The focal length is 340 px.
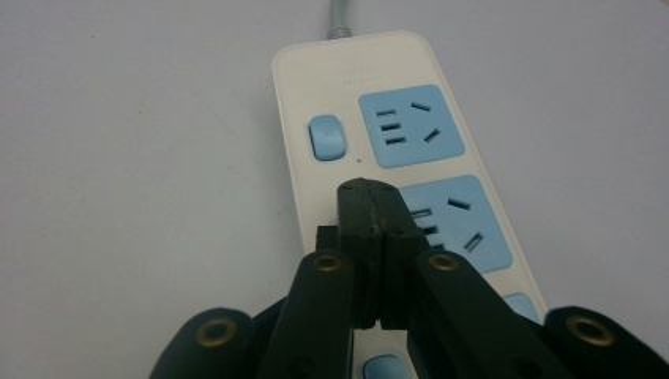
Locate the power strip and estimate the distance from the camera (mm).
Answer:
(316,87), 139 mm

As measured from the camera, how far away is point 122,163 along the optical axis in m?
0.155

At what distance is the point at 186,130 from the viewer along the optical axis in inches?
6.42

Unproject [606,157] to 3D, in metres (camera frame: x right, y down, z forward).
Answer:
(0.131, -0.016, 0.163)

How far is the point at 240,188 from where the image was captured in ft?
0.496

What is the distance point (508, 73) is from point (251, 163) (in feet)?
0.471

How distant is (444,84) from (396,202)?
0.078 m

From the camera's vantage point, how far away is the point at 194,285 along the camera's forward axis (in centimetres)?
13.4

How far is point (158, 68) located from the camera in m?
0.178

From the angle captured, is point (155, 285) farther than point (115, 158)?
No

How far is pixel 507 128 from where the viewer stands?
168 millimetres

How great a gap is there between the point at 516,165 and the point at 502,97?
0.131ft

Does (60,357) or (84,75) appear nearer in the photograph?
(60,357)

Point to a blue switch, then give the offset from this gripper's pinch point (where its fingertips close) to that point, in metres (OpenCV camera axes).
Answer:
(327, 136), offset (-0.011, -0.028, 0.015)

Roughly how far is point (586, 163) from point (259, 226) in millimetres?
154

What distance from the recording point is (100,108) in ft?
0.547

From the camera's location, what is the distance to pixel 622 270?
0.460 feet

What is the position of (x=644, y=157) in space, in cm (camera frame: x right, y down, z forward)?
(15.0, -1.6, 16.3)

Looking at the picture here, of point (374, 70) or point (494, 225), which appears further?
point (374, 70)
